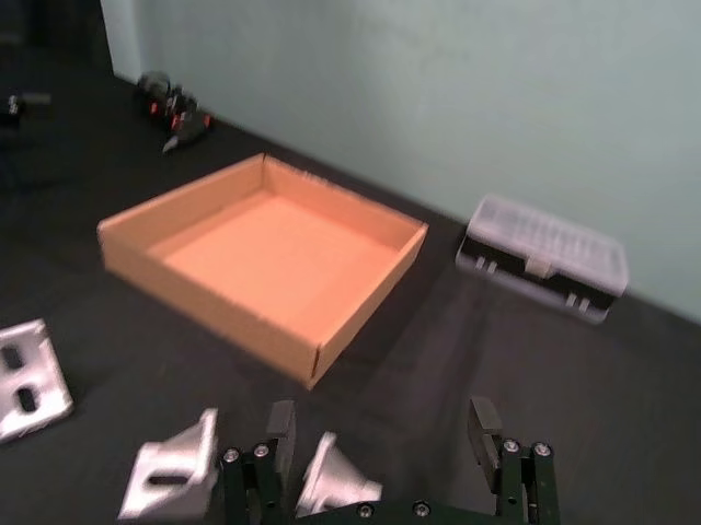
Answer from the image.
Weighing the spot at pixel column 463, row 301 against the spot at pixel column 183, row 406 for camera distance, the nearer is the spot at pixel column 183, row 406.
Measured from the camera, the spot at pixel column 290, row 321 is 0.337 m away.
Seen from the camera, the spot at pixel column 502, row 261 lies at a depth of 0.430 m.
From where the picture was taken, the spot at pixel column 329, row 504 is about 0.215 m away.
